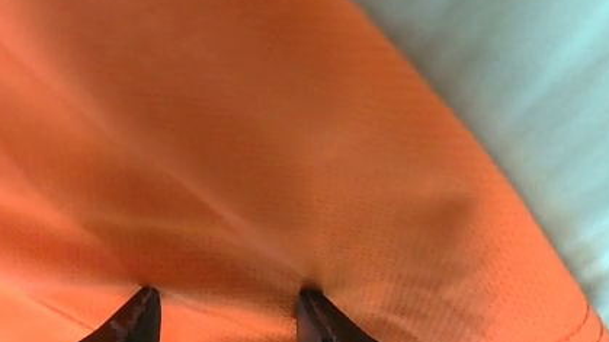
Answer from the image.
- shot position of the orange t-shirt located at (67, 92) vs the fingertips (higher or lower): Higher
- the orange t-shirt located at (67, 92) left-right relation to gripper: Left
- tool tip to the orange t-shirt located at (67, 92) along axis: 1.2 cm
